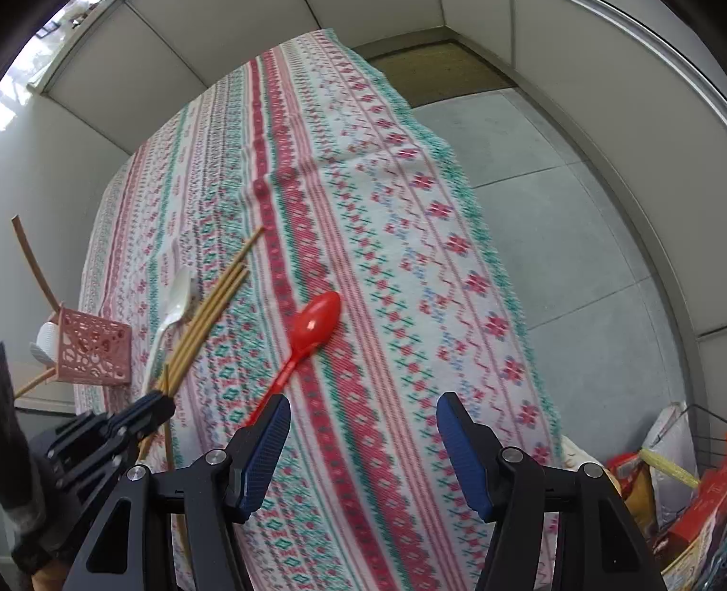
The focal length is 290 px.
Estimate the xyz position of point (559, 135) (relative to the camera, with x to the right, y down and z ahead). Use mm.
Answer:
(479, -410, 527)

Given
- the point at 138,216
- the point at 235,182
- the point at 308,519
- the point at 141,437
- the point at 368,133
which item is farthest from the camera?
the point at 138,216

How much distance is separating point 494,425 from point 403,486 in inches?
2.64

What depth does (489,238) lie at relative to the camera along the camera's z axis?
0.20 meters

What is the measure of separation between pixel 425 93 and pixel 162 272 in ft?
2.57

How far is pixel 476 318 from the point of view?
167mm

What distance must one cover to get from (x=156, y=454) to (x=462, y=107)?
903mm

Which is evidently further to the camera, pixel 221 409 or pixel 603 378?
pixel 603 378

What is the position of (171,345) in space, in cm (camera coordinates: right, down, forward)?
(-18.3, 4.4, 23.5)

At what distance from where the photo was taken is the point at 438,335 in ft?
0.56

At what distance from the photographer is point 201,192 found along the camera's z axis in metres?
0.29

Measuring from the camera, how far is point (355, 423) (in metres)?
0.17

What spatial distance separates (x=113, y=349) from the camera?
0.765 ft

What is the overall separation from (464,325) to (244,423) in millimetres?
171

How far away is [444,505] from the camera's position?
14.1 centimetres

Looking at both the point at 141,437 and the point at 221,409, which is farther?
the point at 221,409

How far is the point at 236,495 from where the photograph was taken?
0.06m

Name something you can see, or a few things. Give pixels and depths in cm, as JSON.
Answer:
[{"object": "grey floor", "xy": [554, 218], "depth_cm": 47.9}, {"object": "red spoon", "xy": [311, 327], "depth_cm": 18.8}]
